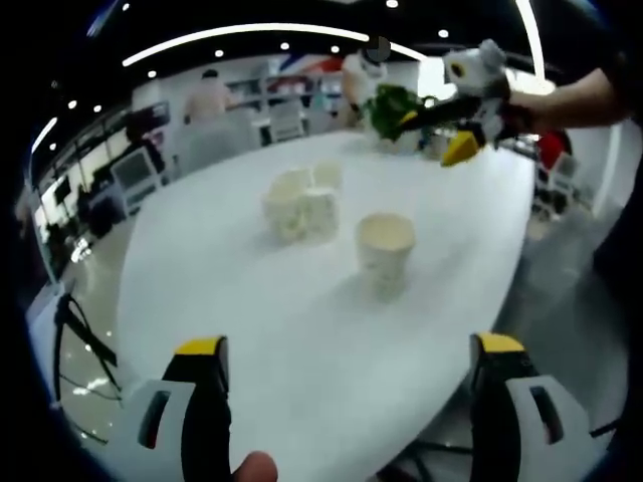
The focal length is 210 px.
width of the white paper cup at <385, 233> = 55 mm
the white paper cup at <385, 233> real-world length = 114 mm
